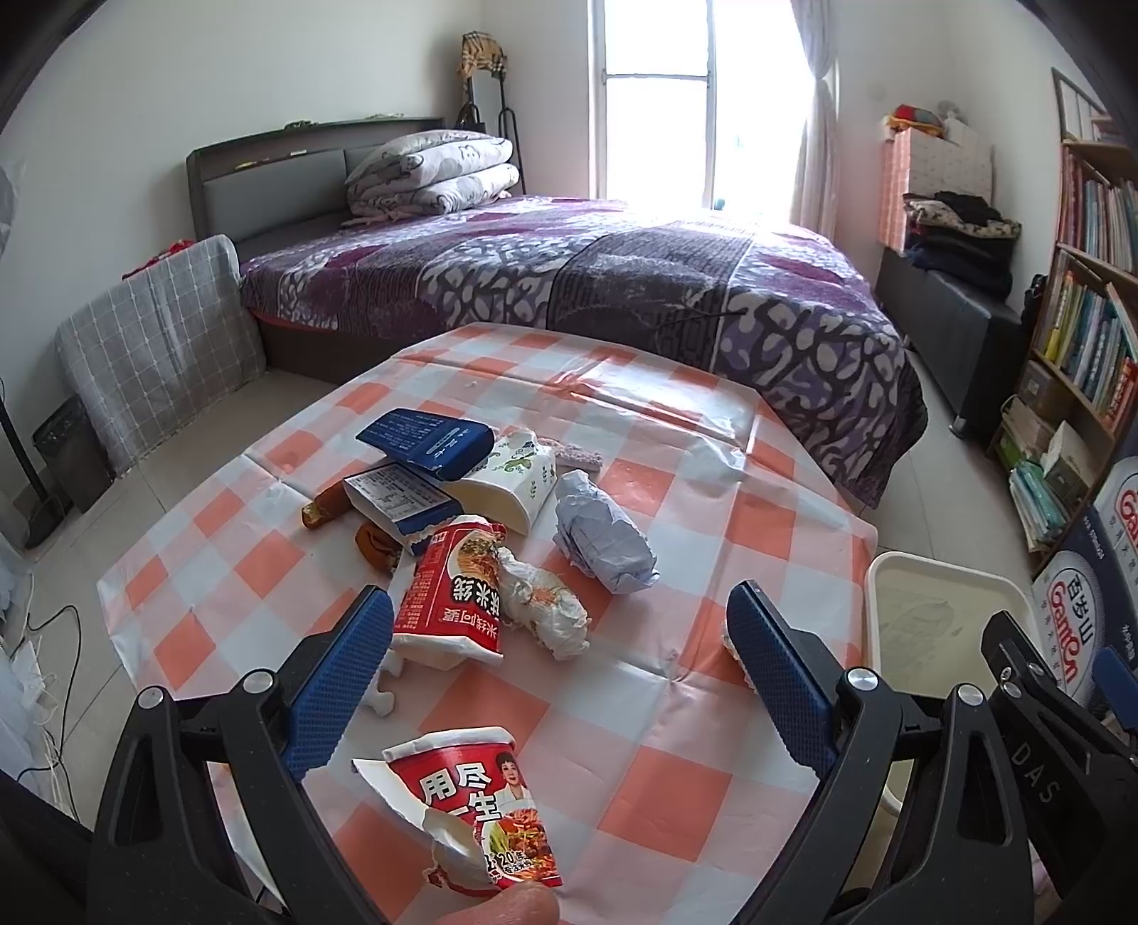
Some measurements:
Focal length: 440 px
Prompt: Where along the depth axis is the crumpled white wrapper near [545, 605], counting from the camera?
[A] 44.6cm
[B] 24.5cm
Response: B

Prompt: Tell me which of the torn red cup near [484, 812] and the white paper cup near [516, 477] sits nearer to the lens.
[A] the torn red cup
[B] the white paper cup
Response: A

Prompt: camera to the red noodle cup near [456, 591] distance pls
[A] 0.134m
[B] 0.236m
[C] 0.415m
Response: B

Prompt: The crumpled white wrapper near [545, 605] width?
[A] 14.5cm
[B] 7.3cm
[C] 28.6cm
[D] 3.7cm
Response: D

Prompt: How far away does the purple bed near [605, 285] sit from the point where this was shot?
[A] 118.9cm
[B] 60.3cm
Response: B

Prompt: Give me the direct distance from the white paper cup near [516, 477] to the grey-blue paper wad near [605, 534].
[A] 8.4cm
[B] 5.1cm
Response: A

